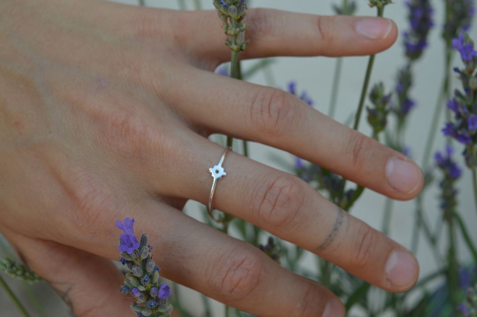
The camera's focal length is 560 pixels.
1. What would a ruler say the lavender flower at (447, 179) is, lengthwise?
About 2.7 centimeters
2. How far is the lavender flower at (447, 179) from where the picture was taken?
About 21.4 centimeters
